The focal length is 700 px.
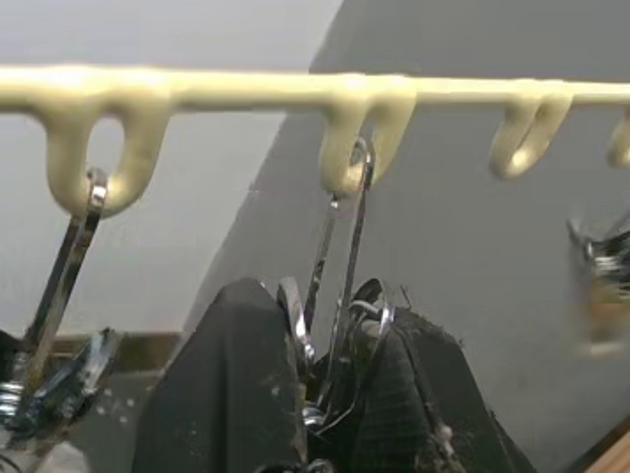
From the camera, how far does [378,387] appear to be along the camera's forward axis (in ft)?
0.271

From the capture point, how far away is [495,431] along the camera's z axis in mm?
73

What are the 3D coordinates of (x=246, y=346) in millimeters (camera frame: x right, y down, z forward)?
(-8, 12, 78)

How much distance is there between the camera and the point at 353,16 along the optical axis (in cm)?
85.4

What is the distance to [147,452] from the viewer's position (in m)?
0.066

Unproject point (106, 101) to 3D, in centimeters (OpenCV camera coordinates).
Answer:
(-2.5, -1.6, 8.1)

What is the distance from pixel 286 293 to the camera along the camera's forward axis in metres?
0.097

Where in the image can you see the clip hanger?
[216, 90]

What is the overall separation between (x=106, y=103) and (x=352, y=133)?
0.097 ft

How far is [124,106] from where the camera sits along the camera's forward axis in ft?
0.271

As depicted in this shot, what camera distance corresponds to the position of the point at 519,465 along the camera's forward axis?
0.233 feet

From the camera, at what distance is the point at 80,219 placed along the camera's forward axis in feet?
0.344

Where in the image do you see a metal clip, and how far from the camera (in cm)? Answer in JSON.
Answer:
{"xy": [318, 419], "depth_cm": 8.7}

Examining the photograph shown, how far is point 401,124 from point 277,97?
1.6 centimetres

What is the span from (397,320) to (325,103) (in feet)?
0.093
